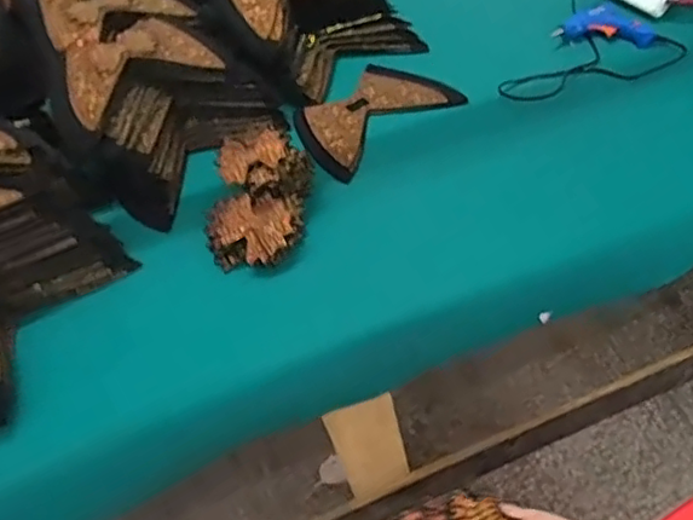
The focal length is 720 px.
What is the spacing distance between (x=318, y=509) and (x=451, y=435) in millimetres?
290

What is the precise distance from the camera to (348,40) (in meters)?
1.03

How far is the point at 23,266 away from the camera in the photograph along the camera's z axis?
79.8 centimetres

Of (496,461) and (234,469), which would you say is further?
(234,469)

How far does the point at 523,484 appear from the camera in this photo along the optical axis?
135.5 cm

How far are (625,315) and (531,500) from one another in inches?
17.68

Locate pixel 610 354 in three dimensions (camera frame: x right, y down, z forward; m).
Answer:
(0.557, 0.201, 1.447)

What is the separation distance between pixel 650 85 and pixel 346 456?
2.200 feet

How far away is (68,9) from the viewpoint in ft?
3.27

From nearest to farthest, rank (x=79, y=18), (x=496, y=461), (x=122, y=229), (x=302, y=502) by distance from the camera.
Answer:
(x=122, y=229) < (x=79, y=18) < (x=496, y=461) < (x=302, y=502)

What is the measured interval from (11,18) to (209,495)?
2.939 ft

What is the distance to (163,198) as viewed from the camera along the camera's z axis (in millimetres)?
881

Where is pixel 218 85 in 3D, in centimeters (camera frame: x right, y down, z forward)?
(-15.7, -22.3, 94.0)

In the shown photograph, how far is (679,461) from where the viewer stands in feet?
4.21

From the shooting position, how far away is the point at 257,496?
1414 millimetres

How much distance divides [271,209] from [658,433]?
95.7 cm

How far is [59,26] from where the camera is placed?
99.1 cm

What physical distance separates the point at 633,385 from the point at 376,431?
1.682 ft

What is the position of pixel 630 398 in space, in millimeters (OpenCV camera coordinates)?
(506, 247, 1216)

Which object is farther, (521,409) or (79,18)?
(521,409)

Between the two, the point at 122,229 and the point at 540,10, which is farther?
the point at 540,10

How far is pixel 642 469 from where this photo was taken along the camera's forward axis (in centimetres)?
128.6

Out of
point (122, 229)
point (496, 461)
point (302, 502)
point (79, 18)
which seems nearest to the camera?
point (122, 229)
